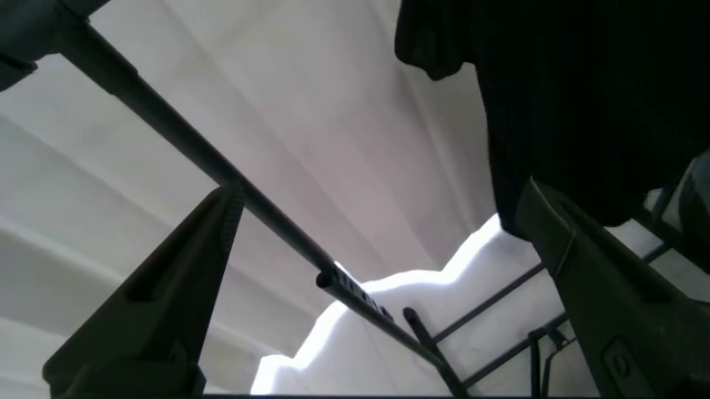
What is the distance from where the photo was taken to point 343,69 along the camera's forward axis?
2.049 feet

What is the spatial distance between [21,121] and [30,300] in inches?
13.52

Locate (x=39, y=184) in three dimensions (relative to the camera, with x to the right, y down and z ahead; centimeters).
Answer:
(-47.5, -2.9, 53.9)

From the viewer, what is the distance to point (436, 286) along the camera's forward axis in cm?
112.2

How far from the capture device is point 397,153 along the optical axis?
0.815m

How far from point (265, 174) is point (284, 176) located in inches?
1.61

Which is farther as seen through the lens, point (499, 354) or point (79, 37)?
point (499, 354)

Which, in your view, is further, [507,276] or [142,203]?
[507,276]

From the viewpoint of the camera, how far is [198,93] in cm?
55.9

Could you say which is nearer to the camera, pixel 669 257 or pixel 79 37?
pixel 79 37

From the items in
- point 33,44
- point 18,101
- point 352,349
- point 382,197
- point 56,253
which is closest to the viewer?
point 33,44

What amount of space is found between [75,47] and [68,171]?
0.479m

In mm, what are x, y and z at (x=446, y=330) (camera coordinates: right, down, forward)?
(271, 372, 1046)

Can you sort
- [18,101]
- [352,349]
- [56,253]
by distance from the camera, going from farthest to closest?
[352,349] → [56,253] → [18,101]

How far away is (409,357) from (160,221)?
76.6 cm

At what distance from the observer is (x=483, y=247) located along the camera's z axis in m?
1.131

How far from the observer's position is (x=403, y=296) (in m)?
1.148

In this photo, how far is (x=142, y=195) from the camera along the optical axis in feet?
2.078

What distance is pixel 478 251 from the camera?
3.708ft

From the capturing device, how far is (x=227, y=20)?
500 mm

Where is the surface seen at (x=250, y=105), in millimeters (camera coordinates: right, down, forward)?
(-173, -163, 604)

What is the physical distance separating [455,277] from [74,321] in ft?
3.137

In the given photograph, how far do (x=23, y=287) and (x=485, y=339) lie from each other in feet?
3.392
